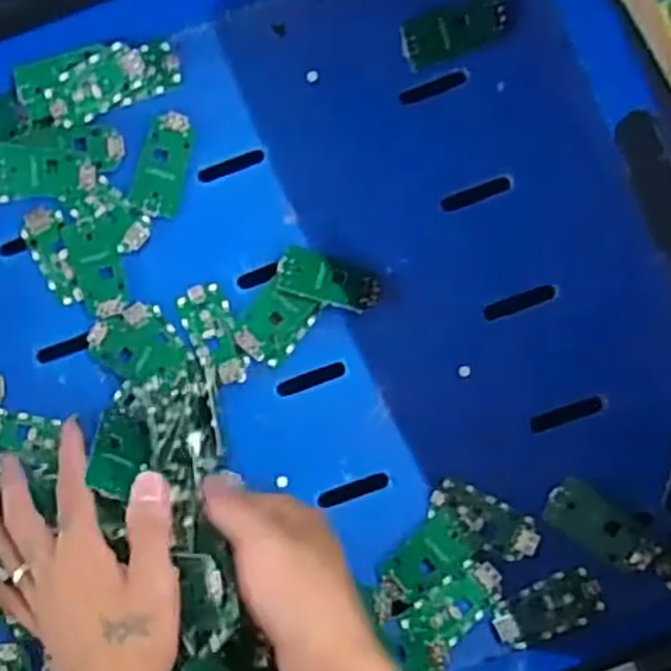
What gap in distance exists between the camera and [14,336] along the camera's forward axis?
49.8cm

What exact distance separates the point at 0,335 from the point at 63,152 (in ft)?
0.401

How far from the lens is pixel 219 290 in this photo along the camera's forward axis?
20.11 inches

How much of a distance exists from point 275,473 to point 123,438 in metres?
0.097

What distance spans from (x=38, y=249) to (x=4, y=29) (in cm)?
12.7

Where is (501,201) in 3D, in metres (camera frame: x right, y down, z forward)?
(0.101, -0.081, 0.530)

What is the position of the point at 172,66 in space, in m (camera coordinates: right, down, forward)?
(-0.106, -0.171, 0.524)

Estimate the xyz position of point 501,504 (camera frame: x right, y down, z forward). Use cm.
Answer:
(9.7, 10.2, 49.0)

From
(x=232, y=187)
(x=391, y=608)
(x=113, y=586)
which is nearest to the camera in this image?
(x=113, y=586)

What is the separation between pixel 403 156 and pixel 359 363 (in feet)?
0.440

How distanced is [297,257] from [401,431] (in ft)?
0.408

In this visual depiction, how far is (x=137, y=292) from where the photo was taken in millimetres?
505

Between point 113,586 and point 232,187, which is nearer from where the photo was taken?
point 113,586

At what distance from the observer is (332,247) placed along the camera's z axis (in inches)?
20.60

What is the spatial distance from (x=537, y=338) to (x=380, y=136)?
0.161 metres

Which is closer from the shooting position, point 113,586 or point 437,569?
point 113,586

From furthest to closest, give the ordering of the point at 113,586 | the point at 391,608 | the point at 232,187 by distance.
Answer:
the point at 232,187 > the point at 391,608 > the point at 113,586

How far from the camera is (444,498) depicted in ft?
1.603

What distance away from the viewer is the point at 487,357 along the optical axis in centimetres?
51.5

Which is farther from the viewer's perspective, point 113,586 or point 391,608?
point 391,608

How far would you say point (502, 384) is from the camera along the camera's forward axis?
0.513 m

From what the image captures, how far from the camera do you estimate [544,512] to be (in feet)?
1.605

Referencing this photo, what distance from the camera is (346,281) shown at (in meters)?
0.509
